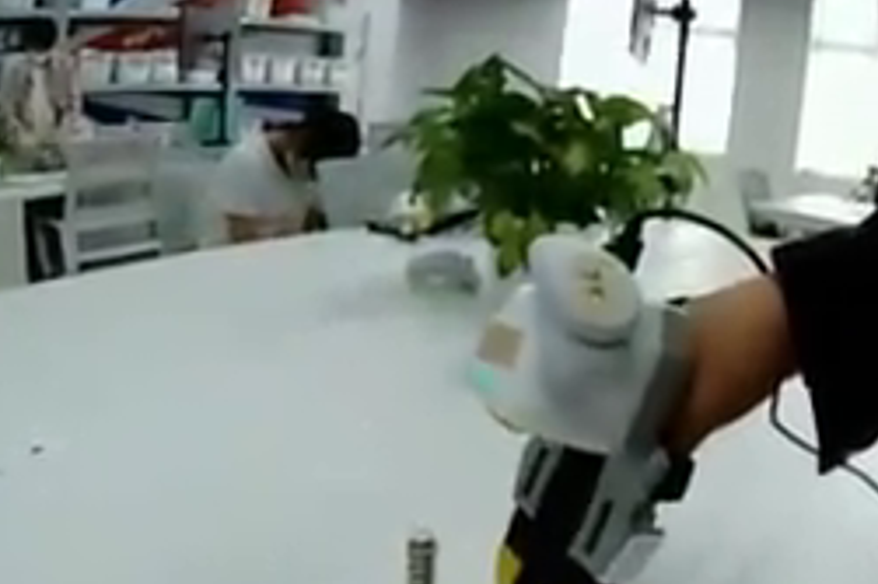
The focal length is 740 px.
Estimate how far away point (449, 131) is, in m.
0.884
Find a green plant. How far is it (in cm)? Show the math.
Location: (543, 155)
Opposite edges: (480, 226), (611, 95)
Span in pixels = sqrt((611 - 480)**2 + (226 - 95)**2) = 185 px
Physical span ~ 23.0 cm
Distance from the camera = focal length * physical span / span in pixels = 740 * 23.0 / 185 = 92.0 cm
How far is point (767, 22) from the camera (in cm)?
510.1
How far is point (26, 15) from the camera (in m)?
3.846
